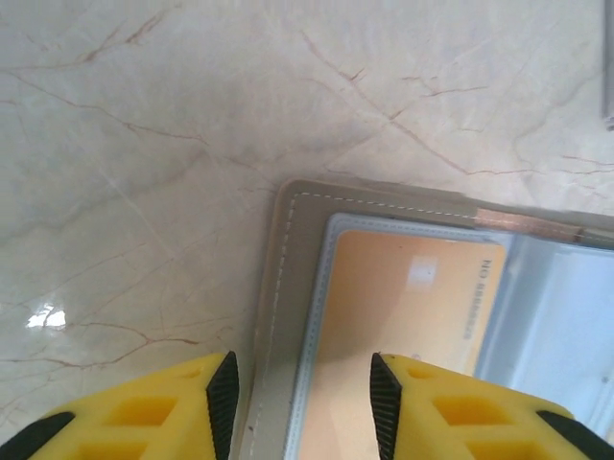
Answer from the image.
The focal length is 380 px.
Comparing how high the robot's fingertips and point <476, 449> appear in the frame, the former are higher.
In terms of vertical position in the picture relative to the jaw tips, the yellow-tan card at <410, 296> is further up.
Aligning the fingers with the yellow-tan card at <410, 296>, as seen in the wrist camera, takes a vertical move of 1 cm up.
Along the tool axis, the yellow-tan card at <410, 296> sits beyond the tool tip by 2 cm.
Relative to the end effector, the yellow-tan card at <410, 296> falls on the right.
